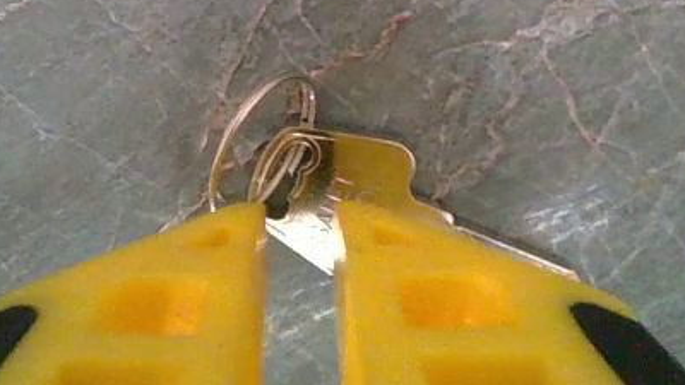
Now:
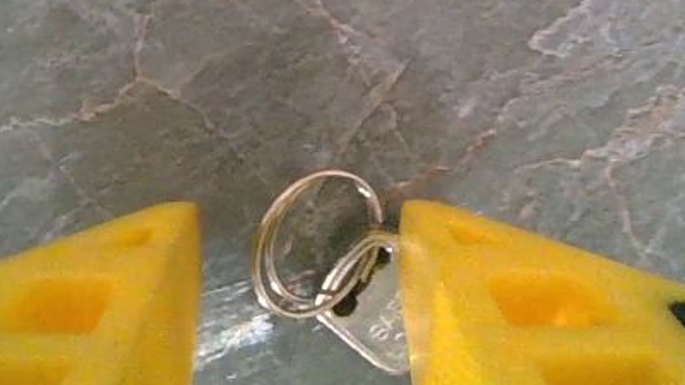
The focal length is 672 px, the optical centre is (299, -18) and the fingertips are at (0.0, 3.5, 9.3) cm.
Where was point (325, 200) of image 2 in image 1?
[236, 92]
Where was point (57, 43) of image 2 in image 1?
out of view
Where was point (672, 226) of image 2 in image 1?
[627, 113]
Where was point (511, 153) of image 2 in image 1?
[430, 36]
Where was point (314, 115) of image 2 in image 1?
[216, 4]
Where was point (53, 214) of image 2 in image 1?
out of view
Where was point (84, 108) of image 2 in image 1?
out of view
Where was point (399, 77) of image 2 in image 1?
out of view
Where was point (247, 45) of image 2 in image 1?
out of view
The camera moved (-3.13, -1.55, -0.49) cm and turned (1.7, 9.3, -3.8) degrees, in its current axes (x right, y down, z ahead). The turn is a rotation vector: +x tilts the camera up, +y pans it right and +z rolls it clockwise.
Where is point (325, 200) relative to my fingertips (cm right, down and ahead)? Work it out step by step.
In image 1: (236, 92)
Lens distortion: small
Without the rotation = (236, 92) rotated by (-1.7, -9.3, 3.8) degrees = (114, 108)
Shift in x = 114 - 325 = -211 px
Pixels from centre = 114 - 299 = -185 px
Depth = (focal length × move right - pixels from centre × move ahead) / shift = (672 × (-3.13) - (-185) × (-0.49)) / (-211) = (-2103.36 - 90.65) / (-211) = -2194.01 / (-211) = 10.4 cm
Right of the camera = (x - centre x) × depth / focal length = (325 - 299) × 10.4 / 672 = 0.4 cm
Down from the camera = (y - centre y) × depth / focal length = (200 - (-18)) × 10.4 / 672 = 3.4 cm
From the fingertips = (right, down, depth) - fingertips = (0.4, 3.4, 10.4) - (0.0, 3.5, 9.3) = (0.4, -0.1, 1.1) cm
Between the fingers? maybe
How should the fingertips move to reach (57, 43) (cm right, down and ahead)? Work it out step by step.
In image 1: out of view, so can't triangulate
Depth by eye ≈ 9.7 cm
Right of the camera = (x - centre x) × depth / focal length = (57 - 299) × 9.7 / 672 = -3.5 cm
Down from the camera = (y - centre y) × depth / focal length = (43 - (-18)) × 9.7 / 672 = 0.9 cm
From the fingertips = (right, down, depth) - fingertips = (-3.5, 0.9, 9.7) - (0.0, 3.5, 9.3) = (-3.5, -2.6, 0.4) cm
Between the fingers? no
